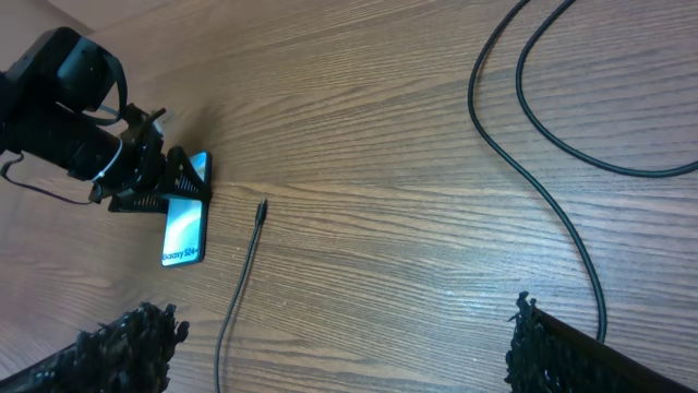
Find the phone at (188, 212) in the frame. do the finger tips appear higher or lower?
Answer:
lower
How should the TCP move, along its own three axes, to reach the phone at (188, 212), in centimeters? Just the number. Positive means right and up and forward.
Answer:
-21.5, -14.8, 35.0
